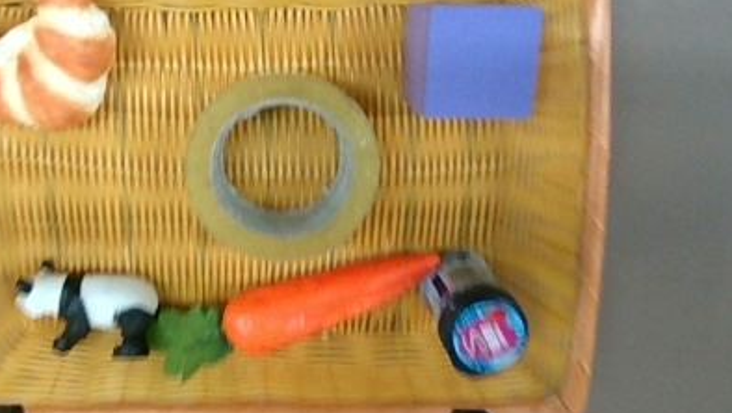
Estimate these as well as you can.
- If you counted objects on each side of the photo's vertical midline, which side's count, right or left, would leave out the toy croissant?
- Right.
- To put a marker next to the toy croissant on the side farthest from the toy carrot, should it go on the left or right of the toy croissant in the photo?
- Left.
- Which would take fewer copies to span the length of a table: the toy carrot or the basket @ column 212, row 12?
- The basket.
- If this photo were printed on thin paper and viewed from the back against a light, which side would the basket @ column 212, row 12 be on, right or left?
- Right.
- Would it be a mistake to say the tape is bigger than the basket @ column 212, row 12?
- Yes.
